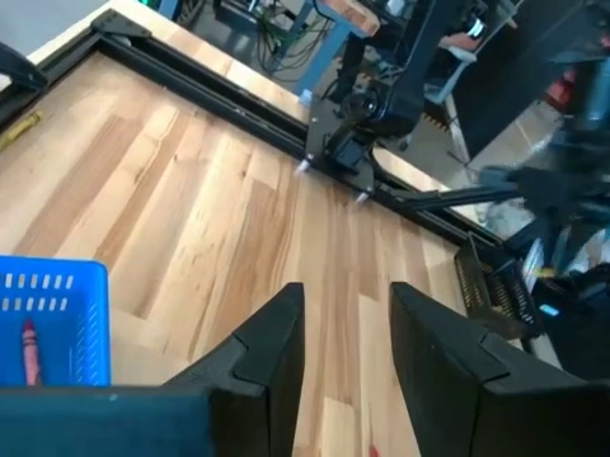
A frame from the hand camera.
(1) To get the red crayon at x=28, y=331 more centred, should the arm rotate the camera a bit left?
A: yes
B: no
Solution: A
(2) From the camera's view, does the red crayon at x=28, y=331 add to the count of things on the gripper's left side?
A: no
B: yes
Solution: B
